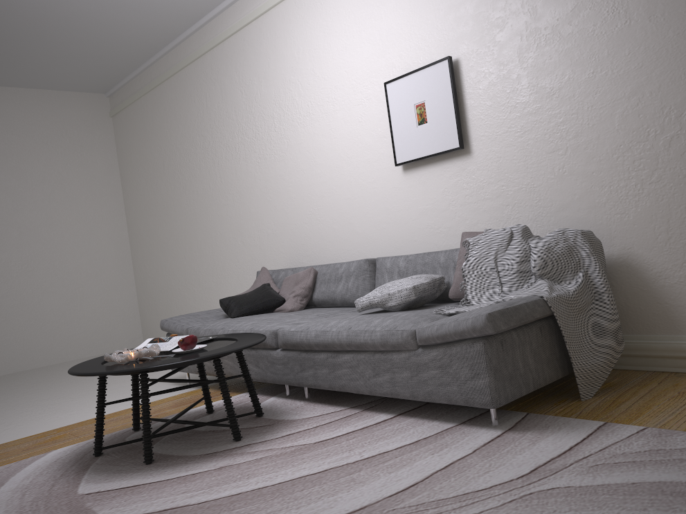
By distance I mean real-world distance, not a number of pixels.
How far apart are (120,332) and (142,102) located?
2.82m

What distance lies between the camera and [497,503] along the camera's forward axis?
1.80m

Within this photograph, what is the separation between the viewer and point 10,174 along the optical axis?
7083mm

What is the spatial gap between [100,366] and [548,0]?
2951 mm

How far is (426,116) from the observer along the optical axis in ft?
12.9

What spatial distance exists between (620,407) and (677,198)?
1066 mm

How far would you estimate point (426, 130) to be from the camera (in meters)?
3.93

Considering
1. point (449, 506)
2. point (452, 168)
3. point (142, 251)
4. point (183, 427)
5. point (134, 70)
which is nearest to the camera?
point (449, 506)

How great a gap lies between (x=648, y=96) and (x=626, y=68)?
19 cm

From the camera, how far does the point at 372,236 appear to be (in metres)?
4.51

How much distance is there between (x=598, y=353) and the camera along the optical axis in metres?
2.78

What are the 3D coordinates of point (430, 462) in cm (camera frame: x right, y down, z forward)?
(32, 75, 222)

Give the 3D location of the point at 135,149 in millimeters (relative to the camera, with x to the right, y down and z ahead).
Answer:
(-2486, -1287, 7457)

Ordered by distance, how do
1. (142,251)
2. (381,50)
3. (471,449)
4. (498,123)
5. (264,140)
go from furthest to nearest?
1. (142,251)
2. (264,140)
3. (381,50)
4. (498,123)
5. (471,449)

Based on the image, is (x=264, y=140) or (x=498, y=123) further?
(x=264, y=140)

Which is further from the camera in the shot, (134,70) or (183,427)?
(134,70)

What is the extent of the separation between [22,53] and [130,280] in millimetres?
2886

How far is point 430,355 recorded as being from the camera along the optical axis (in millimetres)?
2648

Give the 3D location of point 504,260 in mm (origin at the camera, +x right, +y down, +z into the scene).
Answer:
(816, 17, 3057)

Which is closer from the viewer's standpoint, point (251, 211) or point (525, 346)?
point (525, 346)

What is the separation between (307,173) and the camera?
16.5ft

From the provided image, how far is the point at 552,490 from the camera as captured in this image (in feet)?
6.02

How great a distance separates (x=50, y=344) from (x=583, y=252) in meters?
6.30
